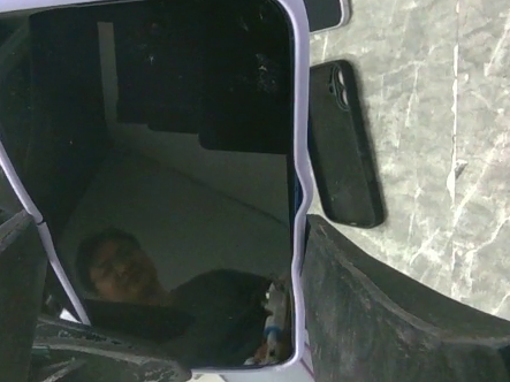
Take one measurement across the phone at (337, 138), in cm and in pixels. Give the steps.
Actual size ≈ 15.4 cm
Endpoints: (322, 64), (356, 226)
Apparent size = √((356 − 322)² + (226 − 64)²) = 166 px
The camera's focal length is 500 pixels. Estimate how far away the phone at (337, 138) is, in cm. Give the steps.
Distance = focal length × actual size ÷ apparent size = 500 × 15.4 ÷ 166 = 46.4 cm
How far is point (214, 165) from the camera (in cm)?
12.2
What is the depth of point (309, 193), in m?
0.125
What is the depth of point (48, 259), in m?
0.142
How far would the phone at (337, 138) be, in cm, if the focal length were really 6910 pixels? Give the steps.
Distance = focal length × actual size ÷ apparent size = 6910 × 15.4 ÷ 166 = 641.0 cm
